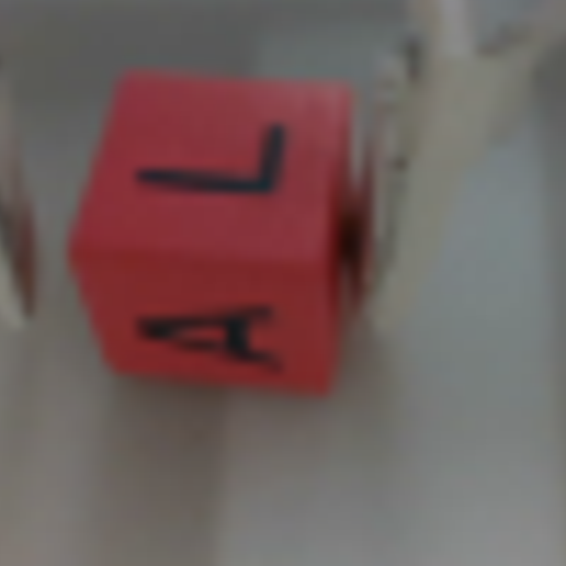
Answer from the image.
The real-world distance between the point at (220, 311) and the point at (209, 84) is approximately 3.3cm.
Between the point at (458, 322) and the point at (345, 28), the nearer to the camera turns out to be the point at (458, 322).
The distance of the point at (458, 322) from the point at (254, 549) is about 4.7cm.
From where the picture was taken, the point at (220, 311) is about 16.0cm away.
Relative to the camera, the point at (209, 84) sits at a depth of 16.8cm.
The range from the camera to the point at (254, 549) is 16.3cm.
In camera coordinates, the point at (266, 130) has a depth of 16.1cm.
